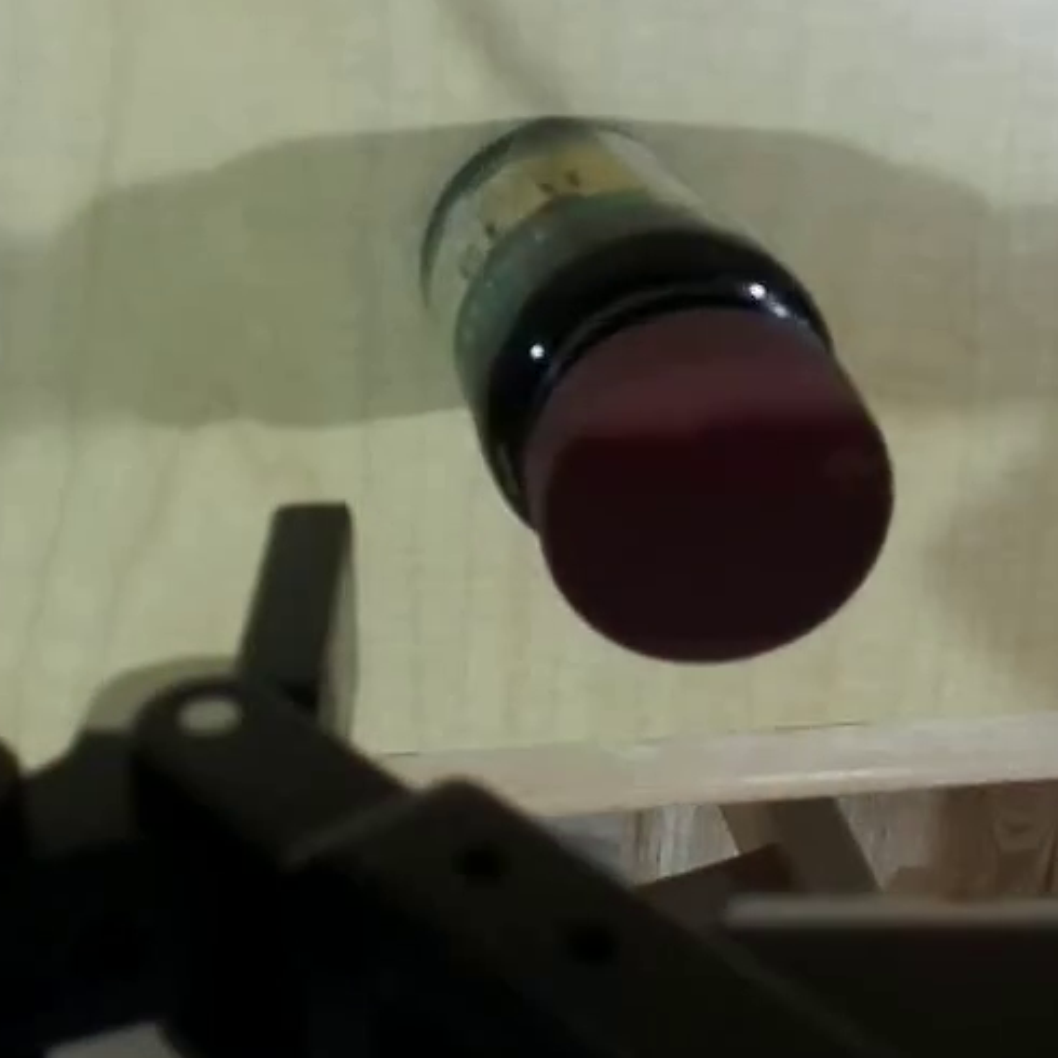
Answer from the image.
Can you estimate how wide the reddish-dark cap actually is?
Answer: Best guess: 0.040 metres.
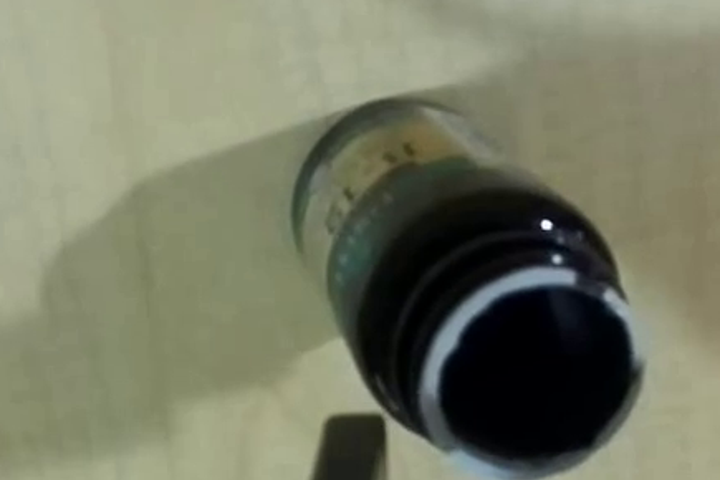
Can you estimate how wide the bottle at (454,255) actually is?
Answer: Best guess: 0.045 metres.
